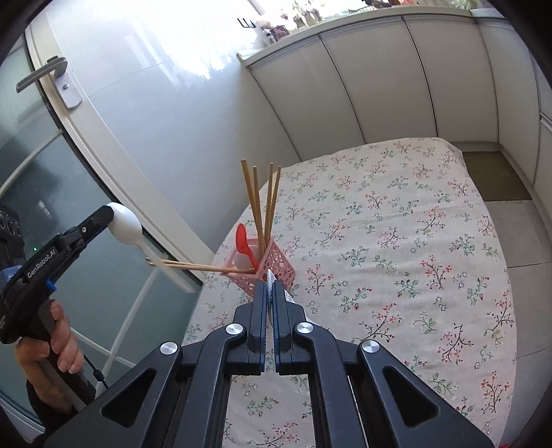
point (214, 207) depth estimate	692 millimeters
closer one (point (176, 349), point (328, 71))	point (176, 349)
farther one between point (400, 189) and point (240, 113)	point (240, 113)
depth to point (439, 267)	242 millimeters
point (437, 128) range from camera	678 millimeters
